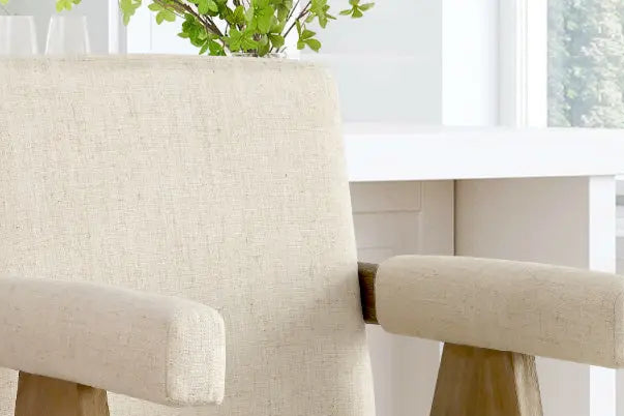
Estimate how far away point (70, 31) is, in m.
4.134
